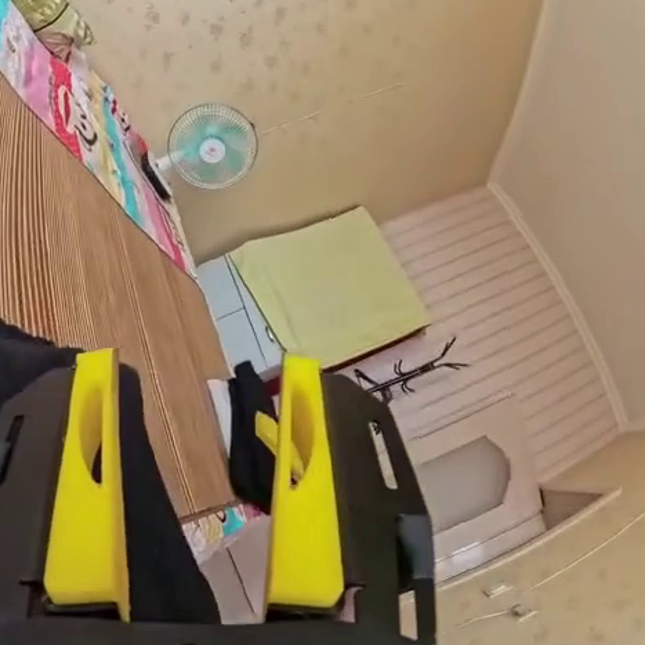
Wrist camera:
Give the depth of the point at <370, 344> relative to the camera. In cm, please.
264.0 cm
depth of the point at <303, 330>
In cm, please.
257.7 cm
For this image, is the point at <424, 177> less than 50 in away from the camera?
no
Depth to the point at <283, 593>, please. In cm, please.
6.0 cm
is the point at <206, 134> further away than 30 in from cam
yes
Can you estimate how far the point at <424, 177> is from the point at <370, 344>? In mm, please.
1426 mm
